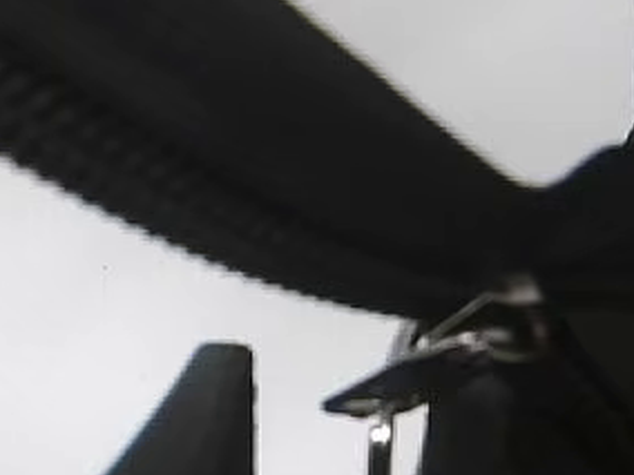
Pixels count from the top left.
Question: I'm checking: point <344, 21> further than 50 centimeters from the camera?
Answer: nope

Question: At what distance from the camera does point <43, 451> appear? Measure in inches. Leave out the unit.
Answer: 13.3

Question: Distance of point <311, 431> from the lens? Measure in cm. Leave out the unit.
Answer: 30.6

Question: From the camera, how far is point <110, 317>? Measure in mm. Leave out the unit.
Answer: 337

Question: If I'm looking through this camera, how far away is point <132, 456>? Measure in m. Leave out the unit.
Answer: 0.094

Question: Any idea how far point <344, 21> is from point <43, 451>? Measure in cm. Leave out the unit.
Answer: 15.9

